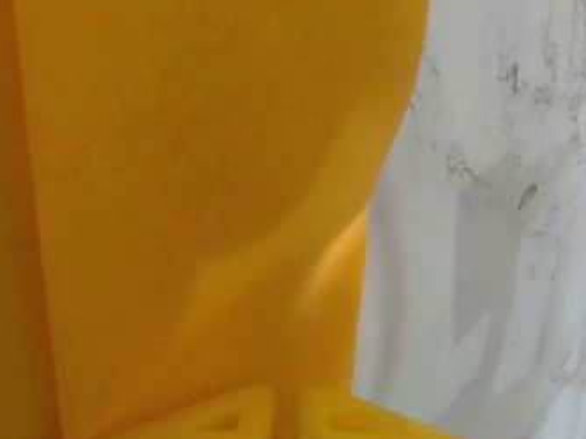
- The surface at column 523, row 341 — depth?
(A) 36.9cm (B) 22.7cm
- (B)
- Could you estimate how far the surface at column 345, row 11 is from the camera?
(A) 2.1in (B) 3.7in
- (B)
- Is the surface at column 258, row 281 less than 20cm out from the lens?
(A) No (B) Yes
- (B)
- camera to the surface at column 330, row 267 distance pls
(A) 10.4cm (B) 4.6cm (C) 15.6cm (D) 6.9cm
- (A)
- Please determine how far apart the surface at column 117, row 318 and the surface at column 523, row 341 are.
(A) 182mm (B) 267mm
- (A)
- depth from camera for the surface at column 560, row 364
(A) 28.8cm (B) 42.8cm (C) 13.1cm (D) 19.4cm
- (A)
